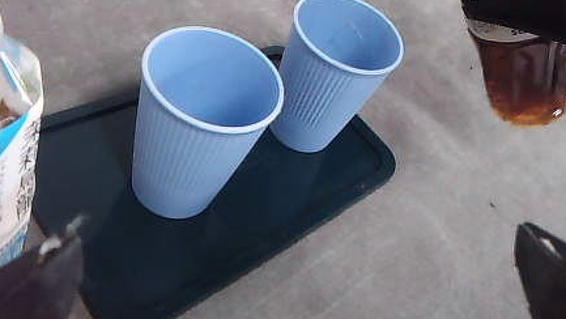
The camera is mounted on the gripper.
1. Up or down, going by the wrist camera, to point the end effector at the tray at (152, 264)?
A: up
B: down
B
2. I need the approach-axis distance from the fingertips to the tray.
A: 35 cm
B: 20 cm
B
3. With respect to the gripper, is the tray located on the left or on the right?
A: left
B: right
A
